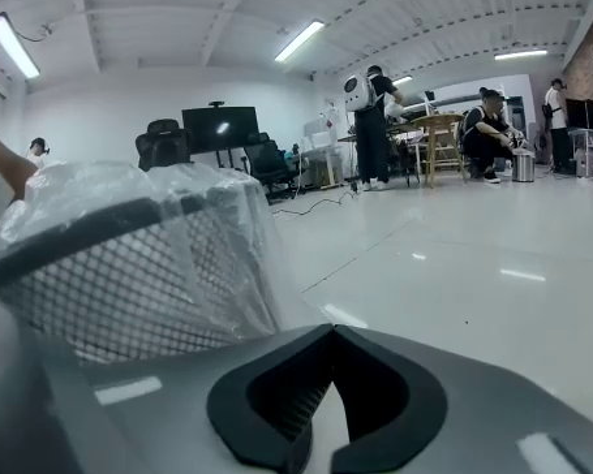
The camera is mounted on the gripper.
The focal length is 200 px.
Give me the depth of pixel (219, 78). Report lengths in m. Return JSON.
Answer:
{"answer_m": 3.1}
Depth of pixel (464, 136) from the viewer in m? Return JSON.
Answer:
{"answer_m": 1.7}
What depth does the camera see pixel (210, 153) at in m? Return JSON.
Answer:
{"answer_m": 3.1}
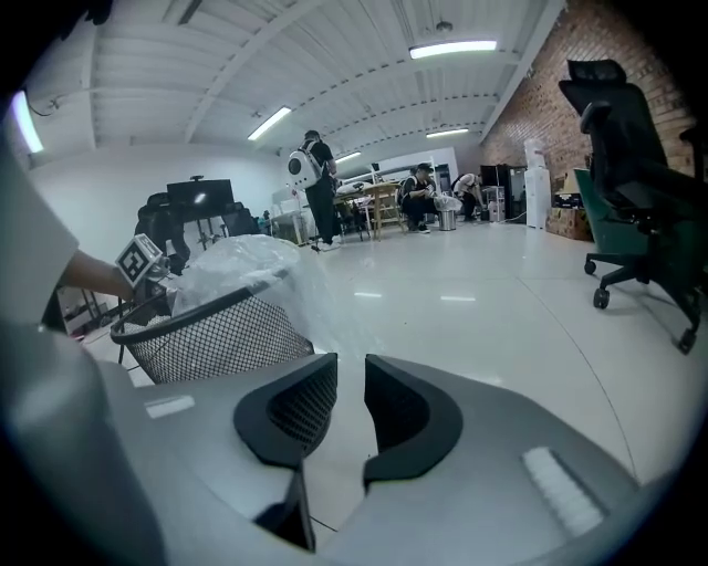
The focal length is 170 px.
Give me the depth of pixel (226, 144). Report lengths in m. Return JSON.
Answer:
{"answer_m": 2.6}
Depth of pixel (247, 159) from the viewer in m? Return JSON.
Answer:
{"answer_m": 3.2}
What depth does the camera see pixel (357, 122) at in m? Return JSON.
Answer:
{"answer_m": 3.4}
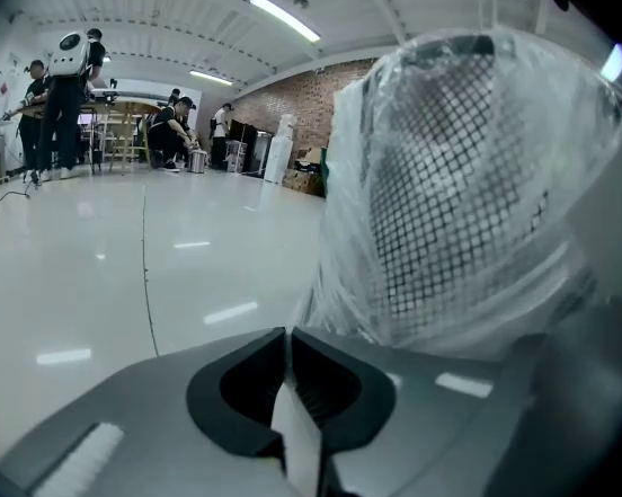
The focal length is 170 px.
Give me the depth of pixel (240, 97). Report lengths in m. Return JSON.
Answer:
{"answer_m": 4.0}
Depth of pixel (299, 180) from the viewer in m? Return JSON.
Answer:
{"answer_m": 2.5}
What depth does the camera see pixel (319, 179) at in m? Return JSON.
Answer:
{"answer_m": 2.5}
